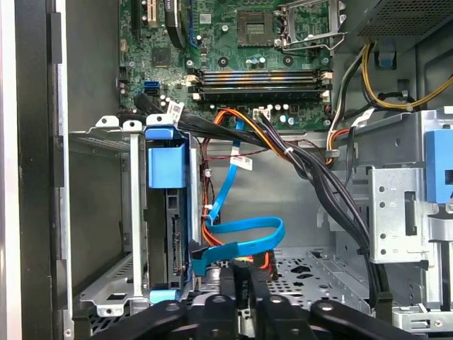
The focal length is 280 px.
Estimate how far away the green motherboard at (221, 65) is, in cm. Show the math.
True size: about 24.2 cm
Endpoints: (120, 65), (330, 65)
Size in pixels = 330 - 120 = 210 px
Distance from the camera = focal length * true size / size in pixels = 280 * 24.2 / 210 = 32.3 cm
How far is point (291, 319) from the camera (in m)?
0.10
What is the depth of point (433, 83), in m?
0.31
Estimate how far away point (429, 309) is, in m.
0.18
